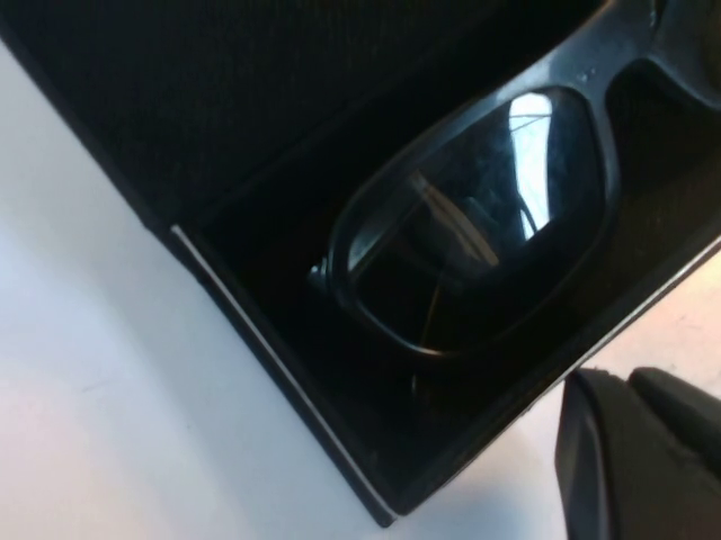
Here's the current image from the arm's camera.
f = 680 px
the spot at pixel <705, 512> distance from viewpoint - 7.1cm
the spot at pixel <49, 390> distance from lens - 15.6cm
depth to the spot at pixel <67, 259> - 16.5cm
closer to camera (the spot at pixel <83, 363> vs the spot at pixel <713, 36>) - the spot at pixel <713, 36>
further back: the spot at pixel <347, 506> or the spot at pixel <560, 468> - the spot at pixel <347, 506>
